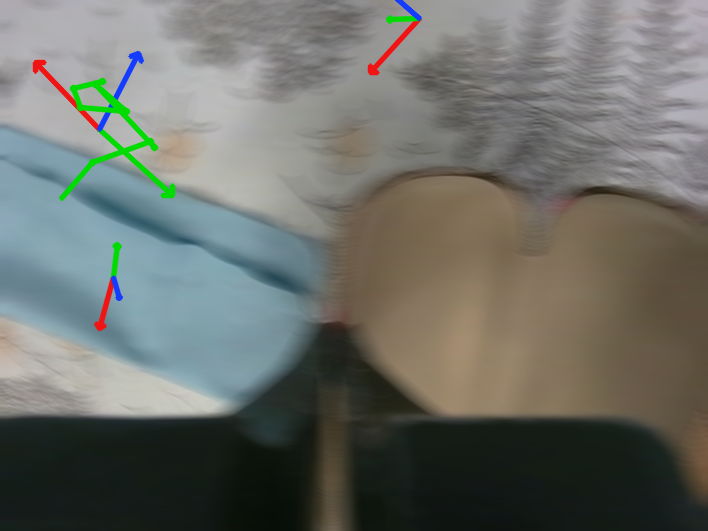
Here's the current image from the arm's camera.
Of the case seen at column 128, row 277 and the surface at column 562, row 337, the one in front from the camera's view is the surface at column 562, row 337.
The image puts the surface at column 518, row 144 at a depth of 6.6 inches.
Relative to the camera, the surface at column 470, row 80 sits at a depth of 6.3 inches.
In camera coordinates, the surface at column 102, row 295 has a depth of 7.2 inches.
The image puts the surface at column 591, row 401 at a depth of 6.0 inches.
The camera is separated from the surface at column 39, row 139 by 6.5 inches.
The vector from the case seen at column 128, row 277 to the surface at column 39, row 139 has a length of 2.3 inches.
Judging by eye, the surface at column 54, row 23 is 6.1 inches from the camera.
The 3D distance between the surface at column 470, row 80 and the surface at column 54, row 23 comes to 5.5 inches.
